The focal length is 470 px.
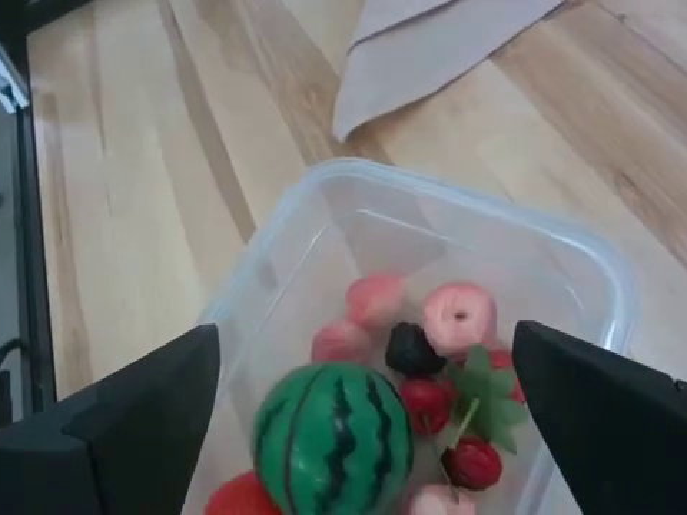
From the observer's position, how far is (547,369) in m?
0.094

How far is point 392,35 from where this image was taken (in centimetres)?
31.9

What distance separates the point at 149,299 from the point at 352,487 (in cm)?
18.5

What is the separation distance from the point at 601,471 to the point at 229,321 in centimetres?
12.2

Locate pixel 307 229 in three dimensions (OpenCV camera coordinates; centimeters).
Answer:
(-1.5, -1.1, 18.5)

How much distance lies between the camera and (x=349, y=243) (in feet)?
0.725

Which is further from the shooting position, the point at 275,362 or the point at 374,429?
the point at 275,362

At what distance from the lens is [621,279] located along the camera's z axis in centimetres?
14.0

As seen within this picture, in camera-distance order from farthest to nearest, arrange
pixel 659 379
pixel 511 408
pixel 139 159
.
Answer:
pixel 139 159 → pixel 511 408 → pixel 659 379

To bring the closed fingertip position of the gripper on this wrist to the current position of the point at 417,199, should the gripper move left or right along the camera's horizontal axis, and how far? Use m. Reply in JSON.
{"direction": "right", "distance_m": 0.021}

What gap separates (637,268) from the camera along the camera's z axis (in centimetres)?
22.6

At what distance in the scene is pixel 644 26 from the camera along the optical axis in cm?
28.9

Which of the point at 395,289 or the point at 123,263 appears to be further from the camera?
the point at 123,263

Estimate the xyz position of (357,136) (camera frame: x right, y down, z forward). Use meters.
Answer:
(0.008, -0.077, 0.298)

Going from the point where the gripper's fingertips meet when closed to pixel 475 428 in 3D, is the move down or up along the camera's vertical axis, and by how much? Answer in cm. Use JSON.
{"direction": "down", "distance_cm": 4.8}

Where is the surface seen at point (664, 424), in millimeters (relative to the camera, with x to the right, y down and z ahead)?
(45, 23, 66)

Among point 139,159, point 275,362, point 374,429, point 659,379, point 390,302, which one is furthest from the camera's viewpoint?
point 139,159

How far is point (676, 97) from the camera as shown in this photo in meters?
0.263

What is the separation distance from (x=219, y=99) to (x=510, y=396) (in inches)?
11.25

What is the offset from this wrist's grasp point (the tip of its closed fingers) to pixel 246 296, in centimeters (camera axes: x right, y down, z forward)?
(-4.1, -0.5, 6.1)

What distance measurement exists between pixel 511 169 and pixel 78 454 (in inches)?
10.07

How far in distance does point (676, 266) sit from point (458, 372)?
0.123 m

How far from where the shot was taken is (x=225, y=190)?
0.302 meters

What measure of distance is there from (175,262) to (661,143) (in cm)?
28.3

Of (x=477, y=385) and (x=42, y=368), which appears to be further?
(x=42, y=368)

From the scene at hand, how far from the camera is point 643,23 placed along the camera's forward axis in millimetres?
290

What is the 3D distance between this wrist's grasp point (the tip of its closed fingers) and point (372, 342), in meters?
0.111
